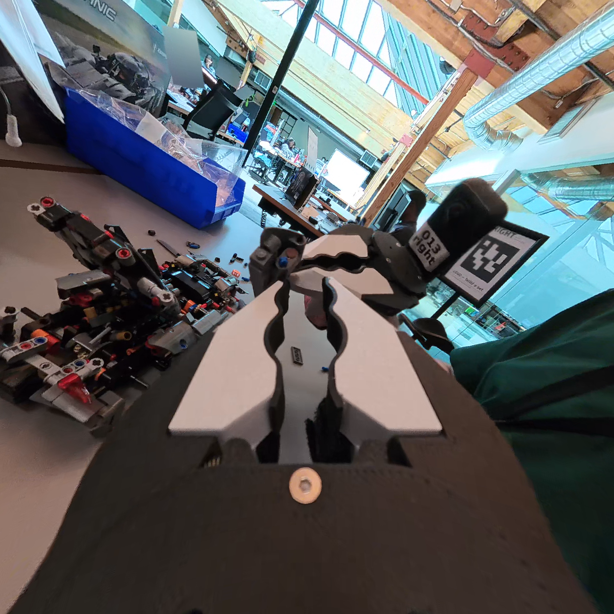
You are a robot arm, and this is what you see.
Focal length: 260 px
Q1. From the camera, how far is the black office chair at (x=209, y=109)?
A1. The camera's distance to the black office chair at (x=209, y=109) comes out to 80.5 inches.

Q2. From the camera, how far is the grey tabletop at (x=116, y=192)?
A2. Relative to the camera, the grey tabletop at (x=116, y=192) sits at a depth of 18.3 inches.

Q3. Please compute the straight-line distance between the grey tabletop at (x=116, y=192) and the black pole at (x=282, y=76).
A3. The actual distance between the grey tabletop at (x=116, y=192) and the black pole at (x=282, y=76) is close to 53.5 inches.

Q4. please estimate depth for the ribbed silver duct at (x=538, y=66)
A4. The depth of the ribbed silver duct at (x=538, y=66) is 87.5 inches.

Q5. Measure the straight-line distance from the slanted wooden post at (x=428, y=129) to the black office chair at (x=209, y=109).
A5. The segment joining the slanted wooden post at (x=428, y=129) and the black office chair at (x=209, y=109) has a length of 115.3 inches.

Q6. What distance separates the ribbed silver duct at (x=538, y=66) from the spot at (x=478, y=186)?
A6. As the crow flies, the ribbed silver duct at (x=538, y=66) to the spot at (x=478, y=186) is 133.6 inches.

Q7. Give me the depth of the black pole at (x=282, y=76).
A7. The range from the camera to the black pole at (x=282, y=76) is 53.3 inches.

